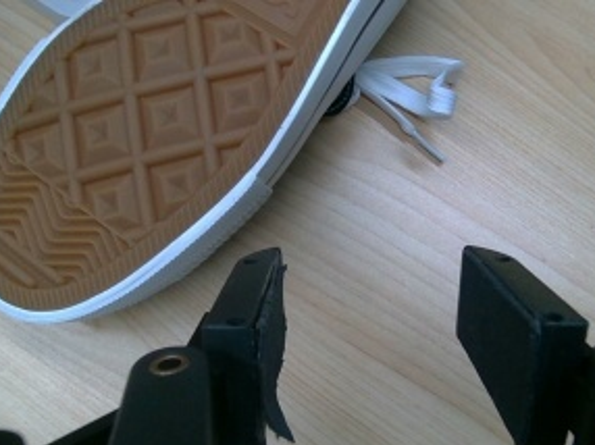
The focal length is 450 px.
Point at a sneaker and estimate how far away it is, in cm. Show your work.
Location: (159, 109)
Opposite edges: (41, 42), (262, 198)
Span in the image = sqrt((262 - 41)^2 + (198 - 42)^2) = 271 px
Real span: about 9.3 cm
Depth = focal length * real span / span in the image = 450 * 9.3 / 271 = 15.4 cm
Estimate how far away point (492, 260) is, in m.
0.099
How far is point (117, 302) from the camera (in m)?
0.149
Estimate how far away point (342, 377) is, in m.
0.181
